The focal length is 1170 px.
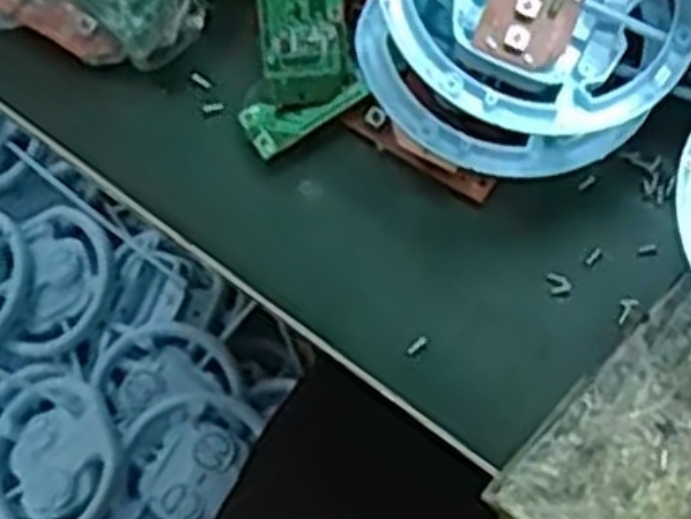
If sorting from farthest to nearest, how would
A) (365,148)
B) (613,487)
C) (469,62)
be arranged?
(365,148) → (469,62) → (613,487)

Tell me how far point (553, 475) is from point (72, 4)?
243 mm

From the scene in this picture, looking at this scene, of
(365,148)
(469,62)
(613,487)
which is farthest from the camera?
(365,148)

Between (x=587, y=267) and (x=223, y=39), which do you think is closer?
(x=587, y=267)

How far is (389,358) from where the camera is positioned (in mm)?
392

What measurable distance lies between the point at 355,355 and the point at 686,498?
12.0 centimetres

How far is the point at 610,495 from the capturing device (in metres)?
0.34

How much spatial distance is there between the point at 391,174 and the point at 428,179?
14mm

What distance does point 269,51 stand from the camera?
1.369 feet

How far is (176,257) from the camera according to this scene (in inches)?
34.85

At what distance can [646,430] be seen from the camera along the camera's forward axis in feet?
1.13

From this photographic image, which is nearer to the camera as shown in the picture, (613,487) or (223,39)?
(613,487)

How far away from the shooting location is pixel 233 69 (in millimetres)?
442

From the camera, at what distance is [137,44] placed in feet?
1.41

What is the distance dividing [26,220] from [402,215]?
54.6 cm

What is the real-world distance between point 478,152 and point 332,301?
72 millimetres

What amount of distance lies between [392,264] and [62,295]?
516mm

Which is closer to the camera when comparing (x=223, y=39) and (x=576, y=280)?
(x=576, y=280)

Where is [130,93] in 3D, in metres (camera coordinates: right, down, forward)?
(-0.076, -0.061, 0.450)

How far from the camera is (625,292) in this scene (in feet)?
1.25

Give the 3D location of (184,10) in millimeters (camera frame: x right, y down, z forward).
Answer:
(-55, -89, 432)

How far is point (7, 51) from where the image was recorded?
45.2cm

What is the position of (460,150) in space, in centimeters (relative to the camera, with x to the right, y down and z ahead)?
(3.8, -3.5, 37.8)
